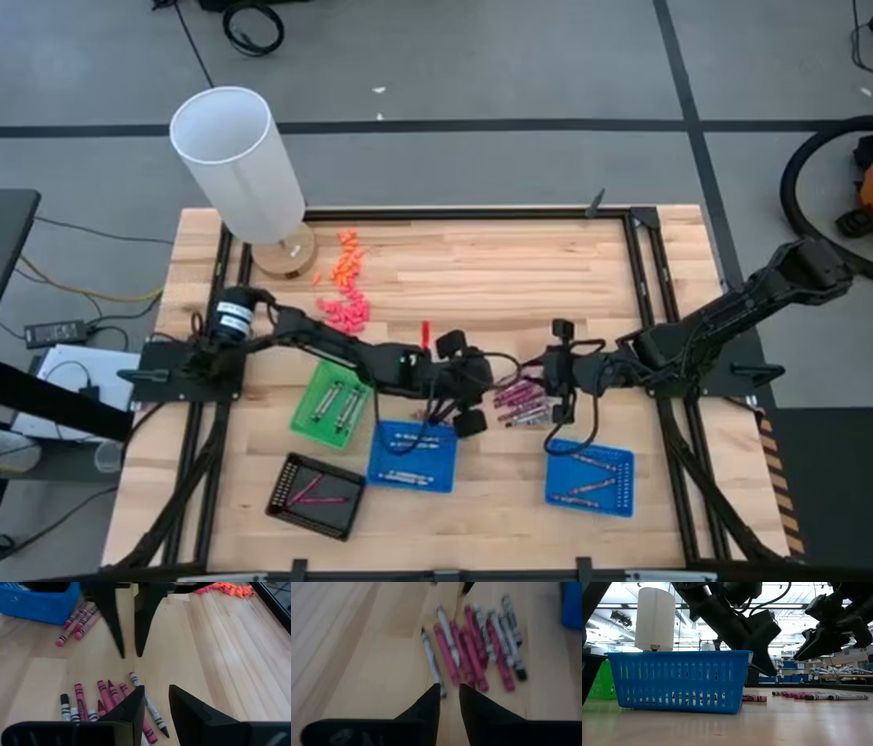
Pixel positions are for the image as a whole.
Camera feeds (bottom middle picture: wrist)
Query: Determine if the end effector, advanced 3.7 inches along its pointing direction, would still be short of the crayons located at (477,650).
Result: No
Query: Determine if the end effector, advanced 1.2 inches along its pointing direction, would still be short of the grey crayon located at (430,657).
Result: Yes
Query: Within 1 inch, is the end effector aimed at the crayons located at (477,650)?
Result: No
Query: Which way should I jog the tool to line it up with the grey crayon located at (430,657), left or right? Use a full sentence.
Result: Relative to my fingers, the grey crayon located at (430,657) is on my left.
